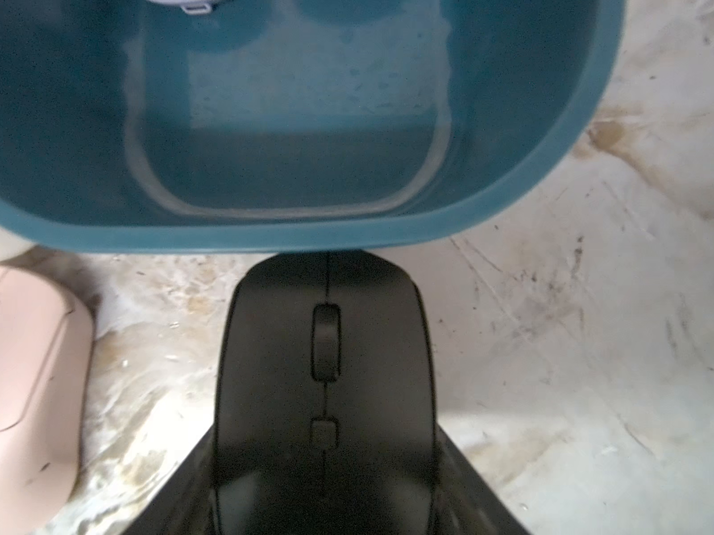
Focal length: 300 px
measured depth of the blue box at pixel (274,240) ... 2.6 inches
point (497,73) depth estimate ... 4.0 inches
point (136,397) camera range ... 4.9 inches
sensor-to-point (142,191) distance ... 4.5 inches
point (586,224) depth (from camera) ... 5.4 inches
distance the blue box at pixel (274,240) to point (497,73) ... 3.5 inches
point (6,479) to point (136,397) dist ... 1.8 inches
